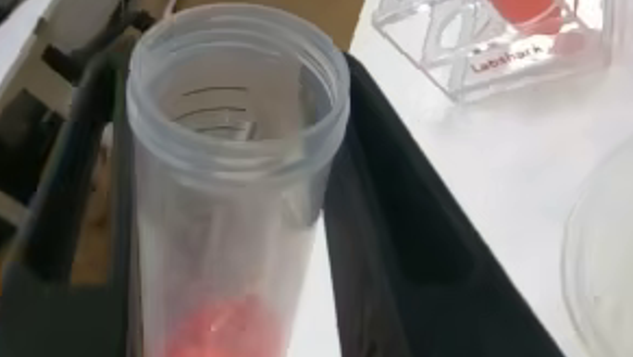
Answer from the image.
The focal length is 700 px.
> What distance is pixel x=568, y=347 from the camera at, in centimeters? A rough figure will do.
about 29 centimeters
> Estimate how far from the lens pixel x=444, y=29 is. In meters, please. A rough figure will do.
about 0.42 meters
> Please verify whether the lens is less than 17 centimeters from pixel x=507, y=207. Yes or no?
no
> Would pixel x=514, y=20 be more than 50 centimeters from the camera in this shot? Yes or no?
no
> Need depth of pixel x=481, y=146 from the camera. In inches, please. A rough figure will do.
about 15 inches
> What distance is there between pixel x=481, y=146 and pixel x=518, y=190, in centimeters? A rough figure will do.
about 4 centimeters
